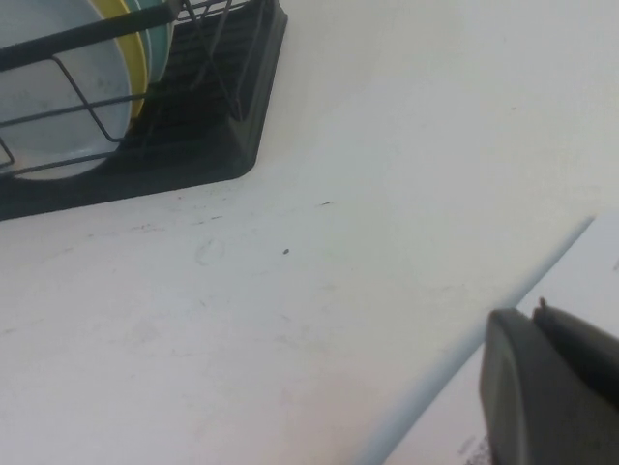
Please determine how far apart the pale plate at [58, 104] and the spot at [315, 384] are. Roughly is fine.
0.30 meters
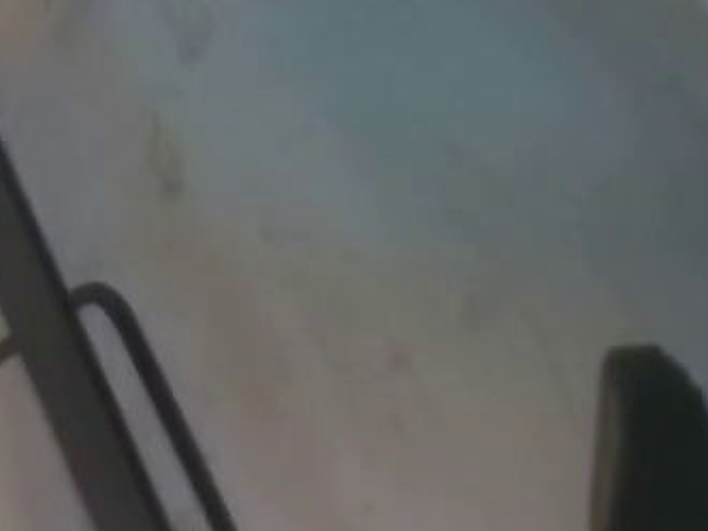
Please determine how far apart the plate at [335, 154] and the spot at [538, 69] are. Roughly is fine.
0.03 meters
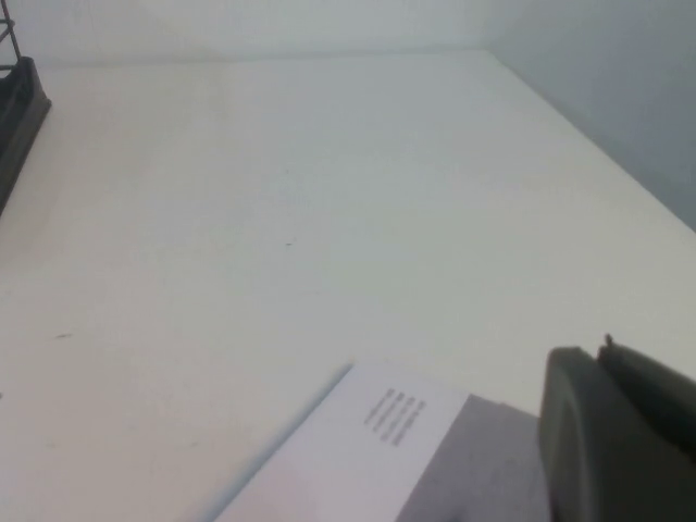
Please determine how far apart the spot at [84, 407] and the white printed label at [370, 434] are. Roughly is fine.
0.14 meters
